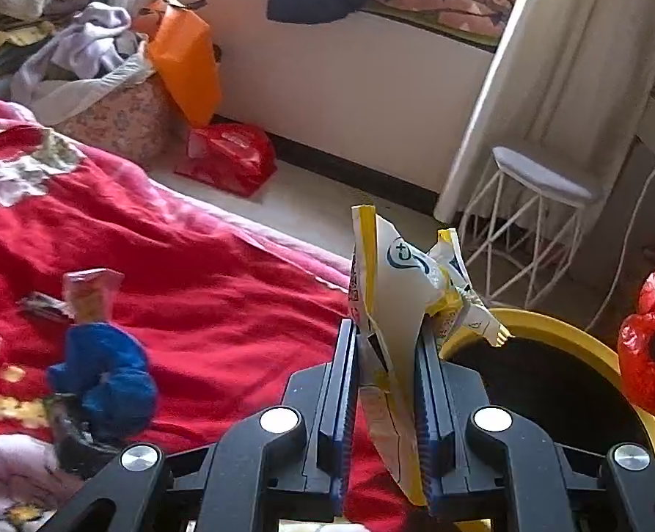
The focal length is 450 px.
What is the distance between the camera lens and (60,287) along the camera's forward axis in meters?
0.331

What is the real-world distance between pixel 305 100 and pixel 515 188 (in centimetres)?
84.0

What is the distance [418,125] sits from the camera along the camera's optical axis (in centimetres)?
149.3

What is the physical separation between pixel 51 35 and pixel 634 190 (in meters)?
2.141

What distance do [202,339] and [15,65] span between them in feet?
4.986

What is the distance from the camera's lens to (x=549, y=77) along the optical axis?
1.161 meters

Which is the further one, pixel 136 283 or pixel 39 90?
pixel 39 90

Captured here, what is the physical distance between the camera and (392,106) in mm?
1494

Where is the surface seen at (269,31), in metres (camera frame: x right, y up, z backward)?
(-0.231, 0.849, -1.493)

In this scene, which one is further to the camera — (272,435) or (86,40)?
(86,40)

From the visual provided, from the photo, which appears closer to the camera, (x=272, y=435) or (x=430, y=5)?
(x=272, y=435)

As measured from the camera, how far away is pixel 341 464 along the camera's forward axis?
74 mm

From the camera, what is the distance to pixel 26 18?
46.91 inches

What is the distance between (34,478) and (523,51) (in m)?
1.328

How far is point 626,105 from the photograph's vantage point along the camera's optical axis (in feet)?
3.633

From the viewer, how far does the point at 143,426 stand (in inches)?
9.77

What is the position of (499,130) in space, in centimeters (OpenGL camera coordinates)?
(50.4, 39.7, -121.8)

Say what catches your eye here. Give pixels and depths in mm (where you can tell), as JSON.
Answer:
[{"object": "red bag", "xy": [228, 157], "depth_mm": 1489}, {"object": "red blanket", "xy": [195, 274], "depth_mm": 388}, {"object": "small pink packet", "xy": [92, 293], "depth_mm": 268}, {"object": "orange bag", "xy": [184, 62], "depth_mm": 1352}, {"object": "white wire stool", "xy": [532, 216]}]
